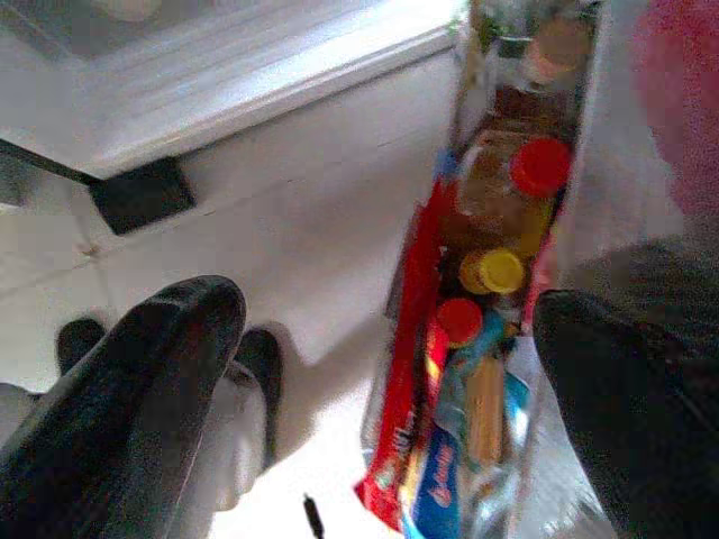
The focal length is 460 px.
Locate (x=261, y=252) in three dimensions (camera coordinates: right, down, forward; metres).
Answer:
(-0.134, -0.018, 0.625)

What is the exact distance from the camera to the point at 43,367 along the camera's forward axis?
0.611m

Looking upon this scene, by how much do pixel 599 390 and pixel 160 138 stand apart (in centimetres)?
59.0

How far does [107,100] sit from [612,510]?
63.6cm

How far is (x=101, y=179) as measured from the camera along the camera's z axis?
575 millimetres

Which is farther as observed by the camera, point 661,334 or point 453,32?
point 453,32

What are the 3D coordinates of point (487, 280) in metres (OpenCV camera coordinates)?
(0.087, 0.010, 0.307)

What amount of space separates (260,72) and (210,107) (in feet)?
0.246

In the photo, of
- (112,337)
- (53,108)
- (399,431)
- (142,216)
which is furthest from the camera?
(142,216)

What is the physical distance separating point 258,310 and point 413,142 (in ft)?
1.042

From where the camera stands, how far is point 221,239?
62.3 cm

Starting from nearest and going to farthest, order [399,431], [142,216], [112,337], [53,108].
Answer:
[112,337], [399,431], [53,108], [142,216]

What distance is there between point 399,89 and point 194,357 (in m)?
0.628

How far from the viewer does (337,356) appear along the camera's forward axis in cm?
62.4

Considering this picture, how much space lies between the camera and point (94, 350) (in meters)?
0.066

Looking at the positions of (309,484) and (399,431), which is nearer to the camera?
(399,431)

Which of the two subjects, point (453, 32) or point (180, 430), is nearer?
point (180, 430)

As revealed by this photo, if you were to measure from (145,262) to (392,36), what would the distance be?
1.452 feet

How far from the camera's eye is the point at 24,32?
47.5 cm

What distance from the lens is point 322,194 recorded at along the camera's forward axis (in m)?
0.631

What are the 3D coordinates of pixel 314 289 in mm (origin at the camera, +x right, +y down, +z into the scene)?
(-61, 33, 626)

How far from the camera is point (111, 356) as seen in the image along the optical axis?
6.4 cm

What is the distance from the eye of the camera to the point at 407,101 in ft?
2.102
